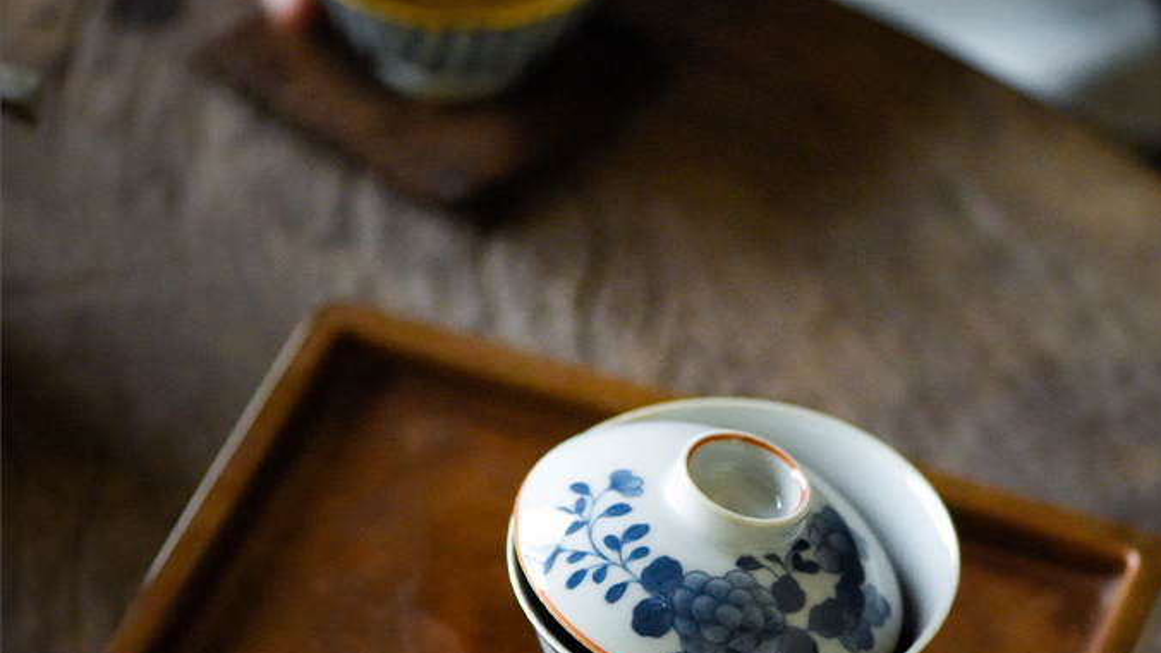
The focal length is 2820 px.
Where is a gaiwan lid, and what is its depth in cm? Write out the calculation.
Pixel: (706, 562)
Edge pixels: (521, 492), (897, 636)
Size in pixels = sqrt((897 - 521)^2 + (636 - 492)^2) = 403 px
True size: about 8.1 cm
Distance from the camera = focal length * true size / size in pixels = 2820 * 8.1 / 403 = 56.7 cm
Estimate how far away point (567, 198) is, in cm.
78.0
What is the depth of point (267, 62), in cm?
79.9
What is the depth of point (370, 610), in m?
0.64
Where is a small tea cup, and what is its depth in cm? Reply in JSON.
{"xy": [442, 23], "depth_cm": 75.7}
